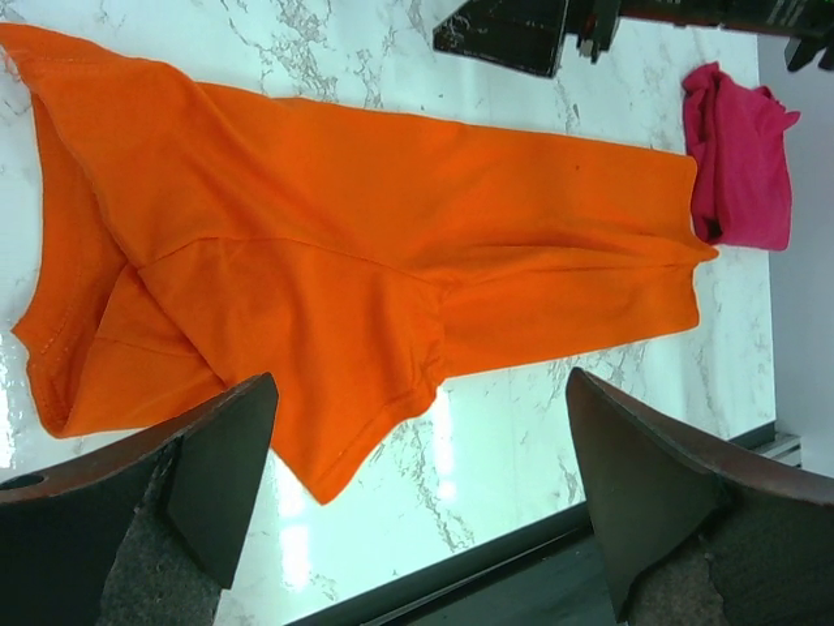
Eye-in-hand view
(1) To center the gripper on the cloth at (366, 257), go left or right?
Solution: left
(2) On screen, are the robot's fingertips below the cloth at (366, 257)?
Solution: yes
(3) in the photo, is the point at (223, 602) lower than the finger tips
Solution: yes
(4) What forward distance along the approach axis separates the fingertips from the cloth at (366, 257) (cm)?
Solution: 16.8
